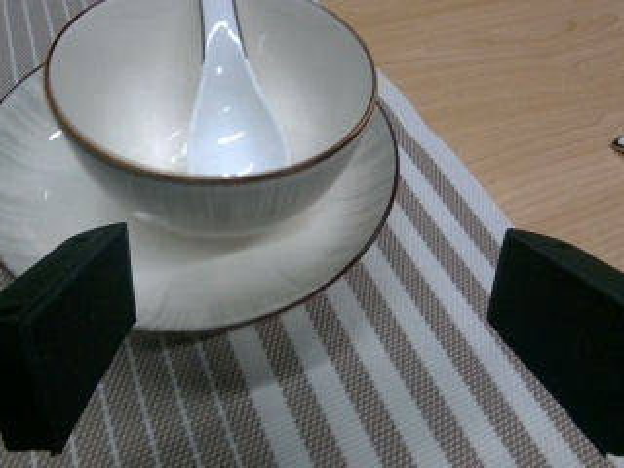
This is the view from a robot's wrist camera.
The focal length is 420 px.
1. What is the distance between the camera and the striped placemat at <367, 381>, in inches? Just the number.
6.5
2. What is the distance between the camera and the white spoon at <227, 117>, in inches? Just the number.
7.1
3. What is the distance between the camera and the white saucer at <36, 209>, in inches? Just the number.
6.8
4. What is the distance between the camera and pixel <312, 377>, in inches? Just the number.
6.5
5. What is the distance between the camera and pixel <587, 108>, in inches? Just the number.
11.3
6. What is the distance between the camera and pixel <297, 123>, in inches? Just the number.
7.4
